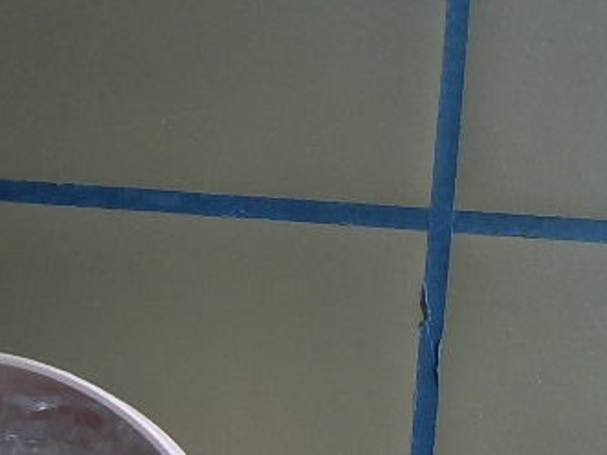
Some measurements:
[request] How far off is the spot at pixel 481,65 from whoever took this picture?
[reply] Roughly 37.8 cm from the viewpoint.
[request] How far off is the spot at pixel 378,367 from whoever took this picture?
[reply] Roughly 36.5 cm from the viewpoint.
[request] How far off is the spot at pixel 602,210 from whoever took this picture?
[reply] Roughly 36.2 cm from the viewpoint.
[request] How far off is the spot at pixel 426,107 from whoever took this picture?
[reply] Roughly 37.9 cm from the viewpoint.
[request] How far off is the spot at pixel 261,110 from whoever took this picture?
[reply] Roughly 38.9 cm from the viewpoint.
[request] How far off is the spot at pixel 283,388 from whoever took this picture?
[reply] Roughly 36.9 cm from the viewpoint.
